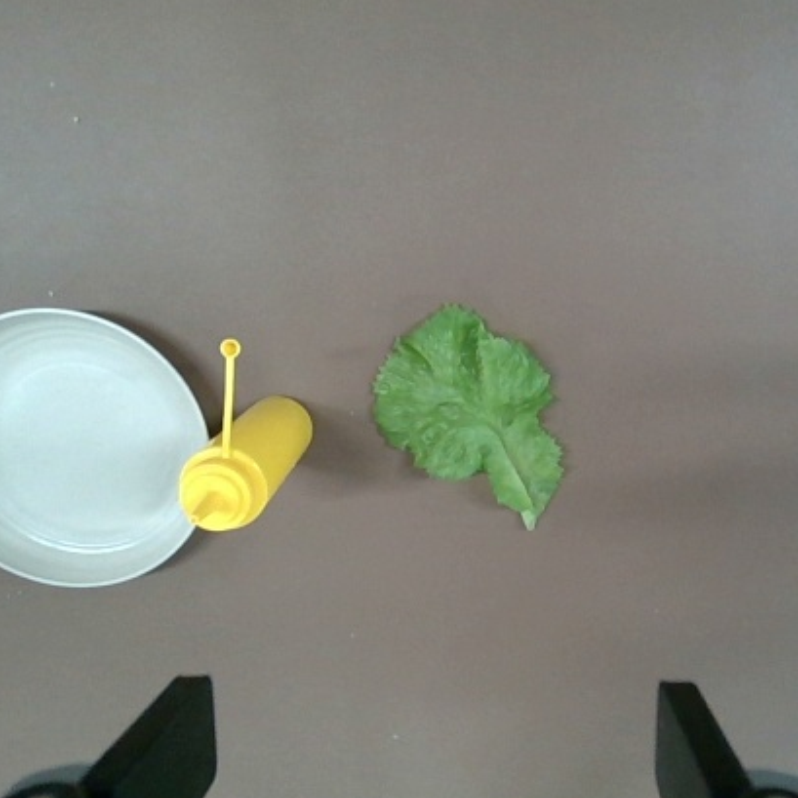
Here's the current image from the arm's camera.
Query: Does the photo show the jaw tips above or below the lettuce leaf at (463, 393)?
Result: below
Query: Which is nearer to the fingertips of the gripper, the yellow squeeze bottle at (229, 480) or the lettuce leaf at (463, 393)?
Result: yellow squeeze bottle
